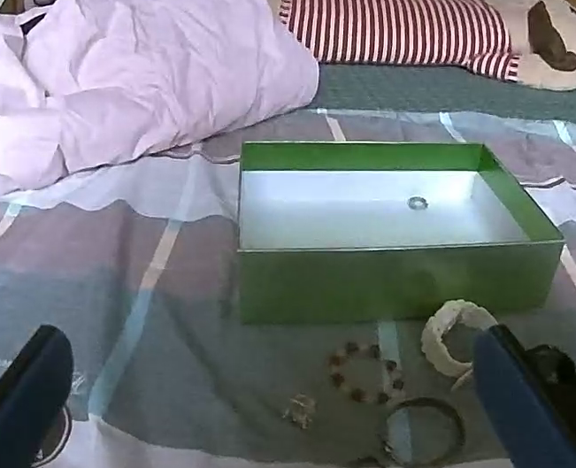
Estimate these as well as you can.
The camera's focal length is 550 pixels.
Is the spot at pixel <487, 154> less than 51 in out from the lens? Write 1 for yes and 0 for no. 1
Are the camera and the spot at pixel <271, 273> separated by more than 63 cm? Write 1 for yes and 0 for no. 0
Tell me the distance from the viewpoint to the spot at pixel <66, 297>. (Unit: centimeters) 44.1 cm
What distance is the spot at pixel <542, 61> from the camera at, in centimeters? 101.5 cm
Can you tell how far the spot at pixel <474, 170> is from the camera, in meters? 0.595 m
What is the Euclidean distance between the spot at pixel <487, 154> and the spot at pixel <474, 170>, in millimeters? 32 mm
